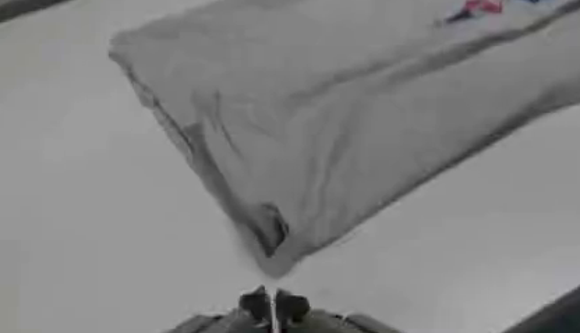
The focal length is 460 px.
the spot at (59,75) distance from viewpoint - 18in
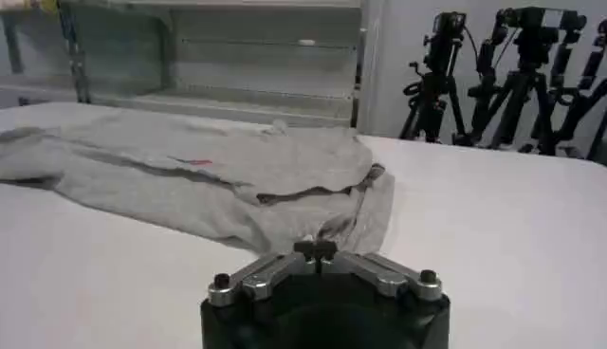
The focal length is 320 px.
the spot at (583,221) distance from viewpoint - 14in
